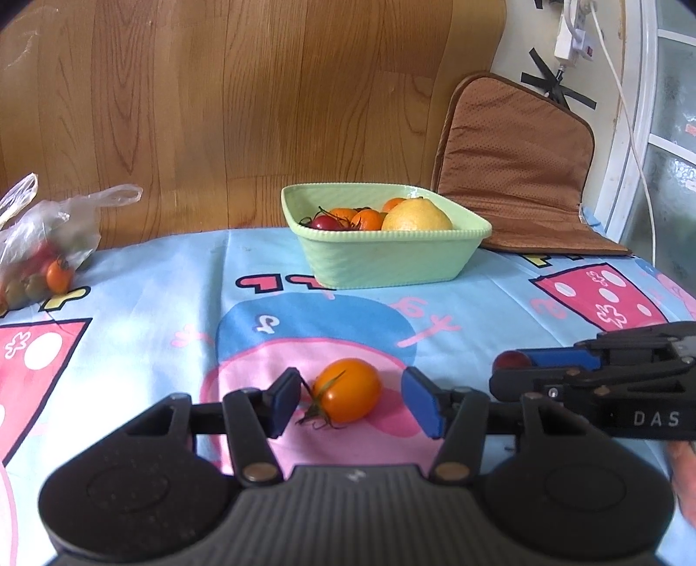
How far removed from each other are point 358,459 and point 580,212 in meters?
0.66

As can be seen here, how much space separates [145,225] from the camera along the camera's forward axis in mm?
327

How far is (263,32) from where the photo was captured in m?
0.26

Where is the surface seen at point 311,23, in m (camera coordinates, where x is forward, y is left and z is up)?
(0.262, 0.050, 0.307)

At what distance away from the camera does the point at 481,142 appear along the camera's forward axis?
15.97 inches

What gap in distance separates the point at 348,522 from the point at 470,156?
0.47 m

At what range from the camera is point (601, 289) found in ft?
0.97

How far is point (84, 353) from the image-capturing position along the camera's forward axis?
0.523ft

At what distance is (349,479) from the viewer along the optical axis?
55 millimetres

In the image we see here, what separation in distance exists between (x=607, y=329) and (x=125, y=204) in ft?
1.70

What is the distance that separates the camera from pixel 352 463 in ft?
0.43

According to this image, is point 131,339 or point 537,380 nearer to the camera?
point 537,380

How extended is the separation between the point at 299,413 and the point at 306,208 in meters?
0.25

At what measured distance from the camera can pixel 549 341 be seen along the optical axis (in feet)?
0.70

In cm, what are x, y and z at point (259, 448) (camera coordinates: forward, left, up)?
(6.7, 2.2, -3.4)

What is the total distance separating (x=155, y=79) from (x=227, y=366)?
33.7 centimetres

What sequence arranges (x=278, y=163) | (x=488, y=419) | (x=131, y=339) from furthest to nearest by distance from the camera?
1. (x=278, y=163)
2. (x=131, y=339)
3. (x=488, y=419)

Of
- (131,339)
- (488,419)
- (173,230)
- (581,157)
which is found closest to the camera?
(488,419)

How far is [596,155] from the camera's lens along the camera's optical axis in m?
0.51

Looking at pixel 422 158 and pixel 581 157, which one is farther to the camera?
pixel 581 157

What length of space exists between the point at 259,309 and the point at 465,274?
0.613 feet

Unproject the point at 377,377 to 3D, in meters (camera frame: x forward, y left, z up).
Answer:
(0.154, -0.010, -0.038)

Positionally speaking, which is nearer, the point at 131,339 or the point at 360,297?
the point at 131,339
